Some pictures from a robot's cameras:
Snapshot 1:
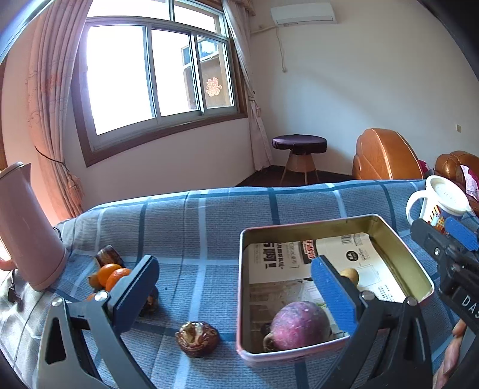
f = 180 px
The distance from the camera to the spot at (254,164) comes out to 236 cm.
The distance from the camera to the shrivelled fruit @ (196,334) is 13 cm.
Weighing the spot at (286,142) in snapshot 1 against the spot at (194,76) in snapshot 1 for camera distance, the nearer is the spot at (194,76) in snapshot 1.
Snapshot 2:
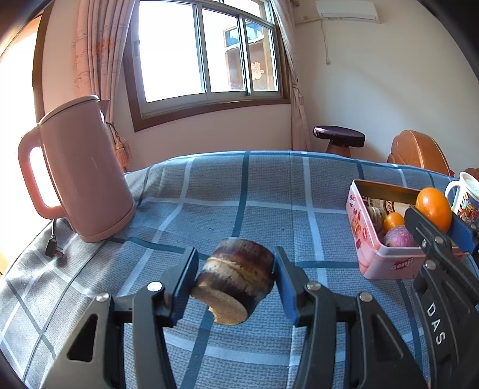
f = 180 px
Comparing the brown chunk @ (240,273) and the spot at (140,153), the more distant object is the spot at (140,153).
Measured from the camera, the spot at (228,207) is 28 cm away.
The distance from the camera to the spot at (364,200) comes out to 25 cm.
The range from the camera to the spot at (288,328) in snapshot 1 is 11 cm.
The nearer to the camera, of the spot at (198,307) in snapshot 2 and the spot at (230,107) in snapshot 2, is the spot at (198,307) in snapshot 2.
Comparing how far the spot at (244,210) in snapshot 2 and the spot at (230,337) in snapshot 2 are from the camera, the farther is the spot at (244,210) in snapshot 2.
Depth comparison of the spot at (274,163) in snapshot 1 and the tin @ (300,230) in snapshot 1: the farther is the spot at (274,163) in snapshot 1.
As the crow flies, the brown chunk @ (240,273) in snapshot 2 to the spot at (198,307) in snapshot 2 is 10 cm.
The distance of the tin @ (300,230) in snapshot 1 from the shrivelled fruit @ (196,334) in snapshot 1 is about 17 cm.
